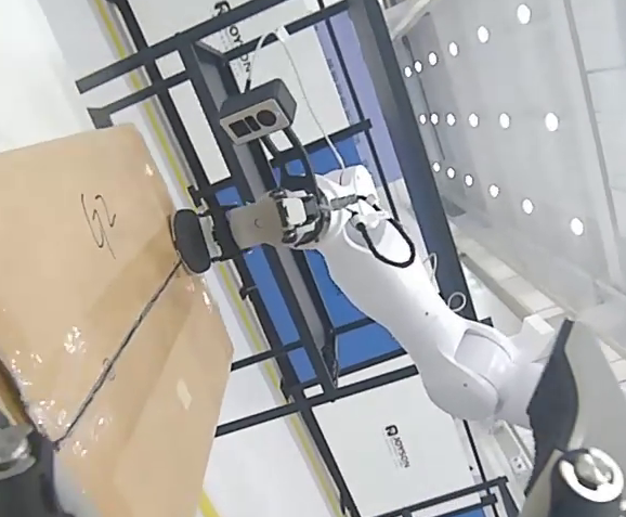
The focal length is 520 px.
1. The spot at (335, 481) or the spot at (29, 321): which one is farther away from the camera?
the spot at (335, 481)
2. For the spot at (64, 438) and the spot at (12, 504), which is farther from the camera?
the spot at (64, 438)
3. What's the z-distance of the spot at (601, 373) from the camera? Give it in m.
approximately 0.104 m
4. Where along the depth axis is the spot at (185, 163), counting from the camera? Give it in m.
approximately 3.305 m
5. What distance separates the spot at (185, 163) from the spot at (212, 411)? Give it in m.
approximately 3.073 m
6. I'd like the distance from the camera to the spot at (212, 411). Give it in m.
approximately 0.404 m
